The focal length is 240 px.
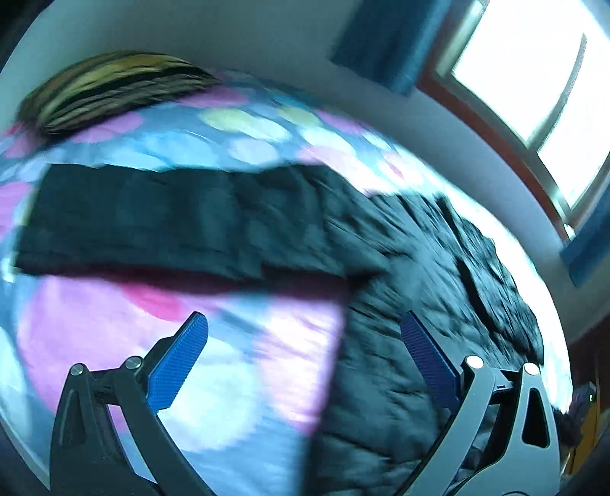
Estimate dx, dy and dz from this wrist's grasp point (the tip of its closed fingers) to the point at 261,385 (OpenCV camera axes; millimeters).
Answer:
(-29, 60, 10)

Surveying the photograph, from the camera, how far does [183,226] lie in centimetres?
17.7

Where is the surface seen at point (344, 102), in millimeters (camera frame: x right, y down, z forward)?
(134, -488, 668)

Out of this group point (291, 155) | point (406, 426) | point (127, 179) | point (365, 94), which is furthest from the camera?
point (365, 94)

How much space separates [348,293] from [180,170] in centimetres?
21.8

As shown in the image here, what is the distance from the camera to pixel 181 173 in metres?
0.218

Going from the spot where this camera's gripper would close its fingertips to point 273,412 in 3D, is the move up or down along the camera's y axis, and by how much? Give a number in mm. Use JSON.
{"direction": "down", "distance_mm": 77}

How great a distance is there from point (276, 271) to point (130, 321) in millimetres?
122

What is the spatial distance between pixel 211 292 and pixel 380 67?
715 millimetres

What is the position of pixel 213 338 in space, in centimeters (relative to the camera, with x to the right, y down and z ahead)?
(-6.4, 6.4, 15.0)

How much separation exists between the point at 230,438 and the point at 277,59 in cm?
92.4

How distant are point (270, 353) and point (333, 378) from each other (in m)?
0.052

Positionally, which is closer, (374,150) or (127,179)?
(127,179)

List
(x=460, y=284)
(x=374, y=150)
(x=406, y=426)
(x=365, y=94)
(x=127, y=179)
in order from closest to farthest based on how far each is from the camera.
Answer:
(x=406, y=426) < (x=127, y=179) < (x=460, y=284) < (x=374, y=150) < (x=365, y=94)

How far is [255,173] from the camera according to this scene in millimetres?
258

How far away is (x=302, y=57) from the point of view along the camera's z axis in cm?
59.3

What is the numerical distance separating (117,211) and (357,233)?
231 mm

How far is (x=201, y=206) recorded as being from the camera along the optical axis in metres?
0.198

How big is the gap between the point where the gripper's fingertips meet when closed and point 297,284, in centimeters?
7.7

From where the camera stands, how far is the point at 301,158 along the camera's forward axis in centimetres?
36.8

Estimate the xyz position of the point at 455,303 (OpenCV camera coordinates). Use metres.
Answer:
(0.193, 0.071, 0.248)

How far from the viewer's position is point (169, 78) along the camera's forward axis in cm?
32.0

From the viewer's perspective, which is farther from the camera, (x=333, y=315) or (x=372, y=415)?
(x=333, y=315)

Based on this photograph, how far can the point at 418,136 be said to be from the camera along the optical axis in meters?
0.670

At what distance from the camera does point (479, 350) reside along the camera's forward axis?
209 mm

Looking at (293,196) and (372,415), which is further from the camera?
(293,196)

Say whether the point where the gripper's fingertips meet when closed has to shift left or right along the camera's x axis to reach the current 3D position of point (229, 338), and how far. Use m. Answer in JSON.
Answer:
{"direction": "left", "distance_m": 0.054}
